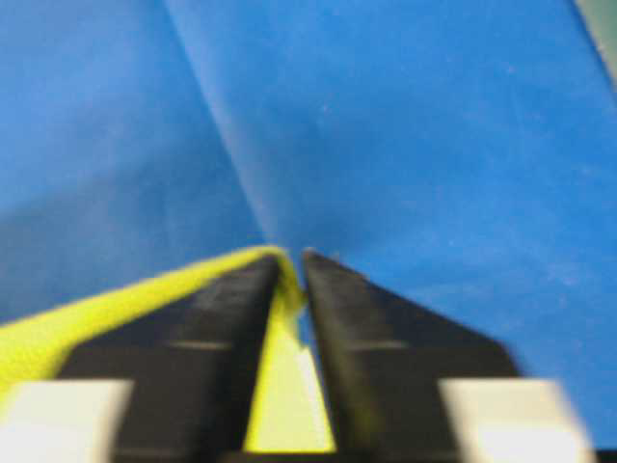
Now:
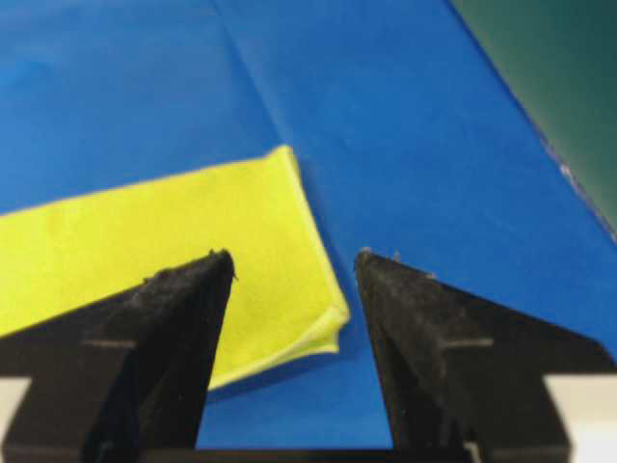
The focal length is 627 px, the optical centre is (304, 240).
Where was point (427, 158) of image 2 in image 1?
[452, 150]
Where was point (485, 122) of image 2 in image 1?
[542, 76]
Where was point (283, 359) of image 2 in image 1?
out of view
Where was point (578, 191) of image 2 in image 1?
out of view
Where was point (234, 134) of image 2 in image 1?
[148, 112]
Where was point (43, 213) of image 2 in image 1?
out of view
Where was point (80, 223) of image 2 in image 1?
out of view
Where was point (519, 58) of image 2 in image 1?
out of view
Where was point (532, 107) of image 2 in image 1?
[614, 45]
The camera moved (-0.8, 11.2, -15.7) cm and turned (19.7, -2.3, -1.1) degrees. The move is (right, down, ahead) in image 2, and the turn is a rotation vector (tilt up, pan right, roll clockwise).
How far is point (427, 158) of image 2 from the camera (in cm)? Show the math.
Match in image 1: (452, 150)
Lens distortion: small
Without the rotation = (452, 150) rotated by (-19.7, 2.3, 1.1) degrees = (480, 371)
Parallax in y = 371 - 158 = 213 px
Pixels from centre = 371 - 240 = 131 px
Depth = (focal length * move down - pixels from centre * move ahead) / parallax = (627 * 11.2 - 131 * (-15.7)) / 213 = (7022.4 - (-2056.7)) / 213 = 9079.1 / 213 = 42.6 cm
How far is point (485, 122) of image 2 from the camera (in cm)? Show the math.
Match in image 1: (542, 76)
Lens distortion: small
Without the rotation = (542, 76) rotated by (-19.7, 2.3, 1.1) degrees = (565, 299)
Parallax in y = 299 - 122 = 177 px
Pixels from centre = 299 - 240 = 59 px
Depth = (focal length * move down - pixels from centre * move ahead) / parallax = (627 * 11.2 - 59 * (-15.7)) / 177 = (7022.4 - (-926.3)) / 177 = 7948.7 / 177 = 44.9 cm
